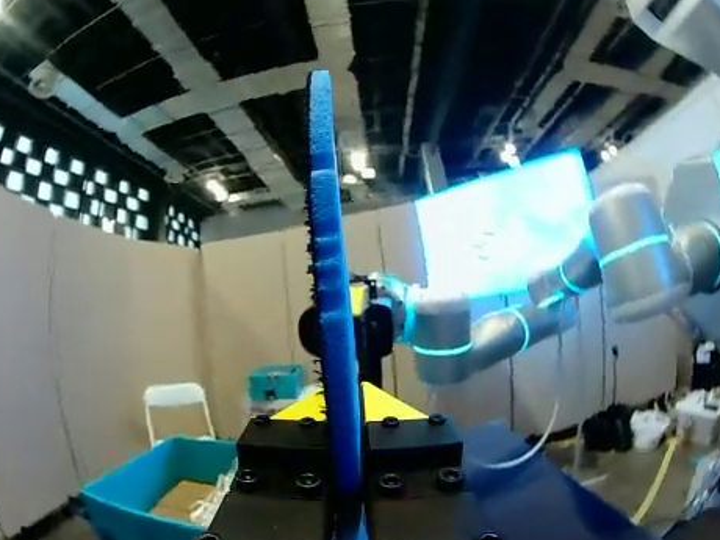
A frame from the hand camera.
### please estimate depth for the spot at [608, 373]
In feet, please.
6.1 ft

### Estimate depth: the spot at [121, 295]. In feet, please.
6.5 ft

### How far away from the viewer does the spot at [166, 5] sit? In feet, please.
8.9 ft

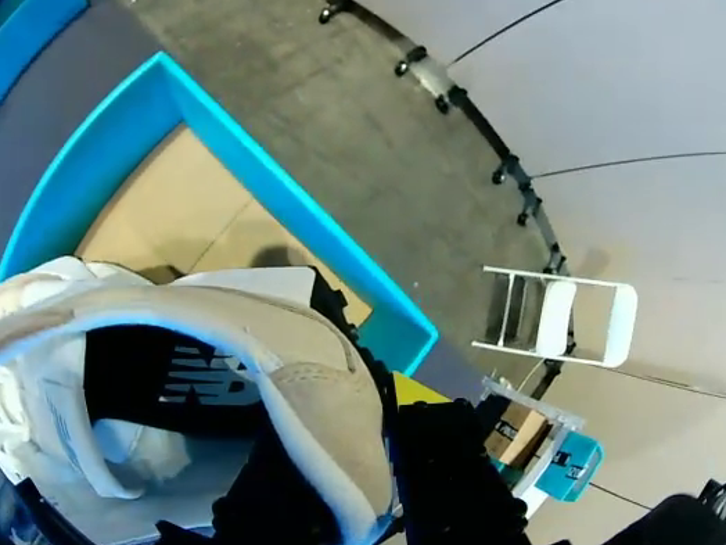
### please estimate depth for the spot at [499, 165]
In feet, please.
5.0 ft

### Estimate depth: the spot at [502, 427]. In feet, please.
3.6 ft

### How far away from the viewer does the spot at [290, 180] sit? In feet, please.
0.7 ft

